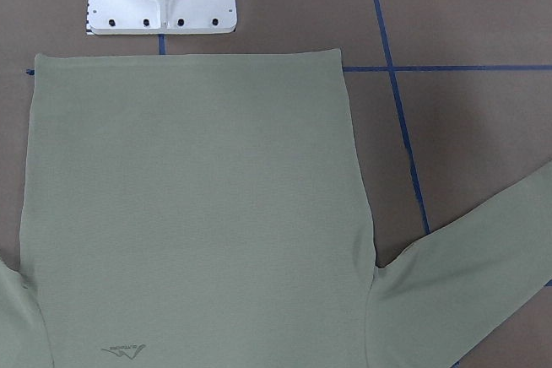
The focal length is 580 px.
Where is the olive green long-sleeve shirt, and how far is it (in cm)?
(197, 250), 86.0 cm
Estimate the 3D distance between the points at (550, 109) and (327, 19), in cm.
41.8
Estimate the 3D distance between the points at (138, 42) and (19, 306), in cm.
49.9
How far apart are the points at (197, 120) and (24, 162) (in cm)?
28.4
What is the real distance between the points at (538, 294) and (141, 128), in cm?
65.0
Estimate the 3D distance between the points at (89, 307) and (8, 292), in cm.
11.6
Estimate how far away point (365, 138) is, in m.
0.963
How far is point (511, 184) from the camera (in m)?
0.932
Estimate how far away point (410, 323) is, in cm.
83.2
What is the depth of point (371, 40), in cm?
105.1
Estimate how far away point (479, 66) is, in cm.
103.1
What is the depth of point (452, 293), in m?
0.848
